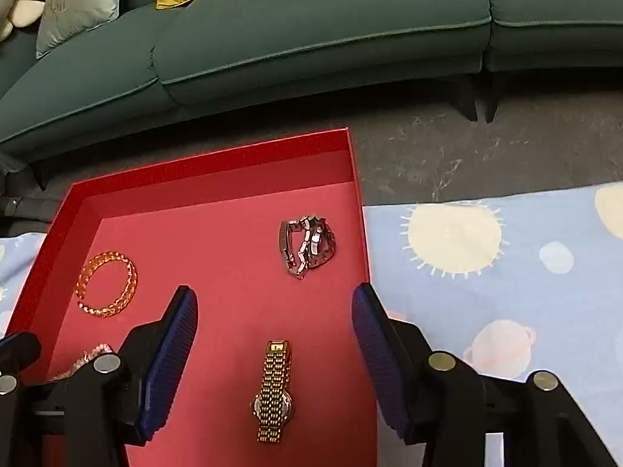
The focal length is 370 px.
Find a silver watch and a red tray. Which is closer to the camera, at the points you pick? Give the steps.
Silver watch: at (308, 246), depth ≈ 22.3 cm
Red tray: at (212, 177), depth ≈ 27.4 cm
Comparison: 22.3 < 27.4
Closer to the camera: silver watch
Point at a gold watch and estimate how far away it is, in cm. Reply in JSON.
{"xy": [275, 392], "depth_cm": 17.1}
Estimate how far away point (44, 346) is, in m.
0.23
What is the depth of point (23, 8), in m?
1.04
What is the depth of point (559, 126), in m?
0.70
